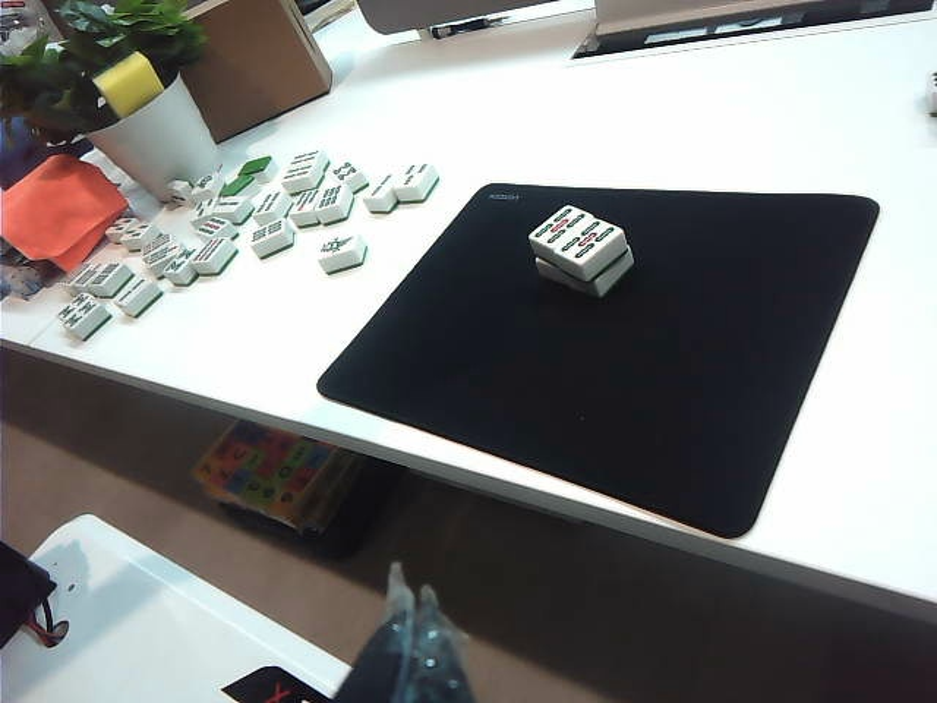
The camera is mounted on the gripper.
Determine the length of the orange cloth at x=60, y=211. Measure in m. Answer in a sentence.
That's around 0.17 metres.
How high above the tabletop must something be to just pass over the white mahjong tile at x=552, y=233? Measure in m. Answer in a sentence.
Its top is 0.05 metres up.
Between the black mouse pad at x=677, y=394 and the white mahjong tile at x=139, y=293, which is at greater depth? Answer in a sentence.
The white mahjong tile is farther.
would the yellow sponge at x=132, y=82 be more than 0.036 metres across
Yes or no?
Yes.
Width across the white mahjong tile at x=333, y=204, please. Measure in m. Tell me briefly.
About 0.04 metres, judging by the image.
